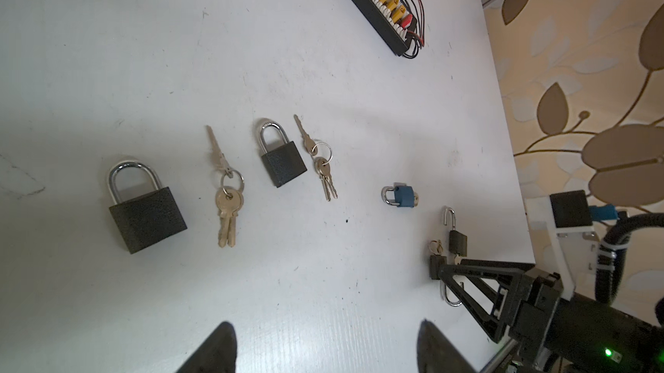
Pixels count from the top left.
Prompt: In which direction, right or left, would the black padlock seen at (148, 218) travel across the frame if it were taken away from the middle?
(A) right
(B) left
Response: (B)

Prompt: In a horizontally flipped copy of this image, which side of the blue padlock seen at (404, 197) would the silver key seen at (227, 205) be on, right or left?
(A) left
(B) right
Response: (B)

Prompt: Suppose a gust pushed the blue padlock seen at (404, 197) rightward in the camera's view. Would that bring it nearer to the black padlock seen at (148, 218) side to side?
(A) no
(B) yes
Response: (A)

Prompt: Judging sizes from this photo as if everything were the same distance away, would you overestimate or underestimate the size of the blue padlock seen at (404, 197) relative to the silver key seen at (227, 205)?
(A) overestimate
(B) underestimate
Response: (B)

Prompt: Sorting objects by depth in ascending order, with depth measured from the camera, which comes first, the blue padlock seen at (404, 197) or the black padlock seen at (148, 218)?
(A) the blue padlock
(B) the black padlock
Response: (B)

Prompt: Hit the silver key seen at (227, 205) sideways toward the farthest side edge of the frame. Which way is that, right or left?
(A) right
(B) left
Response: (A)

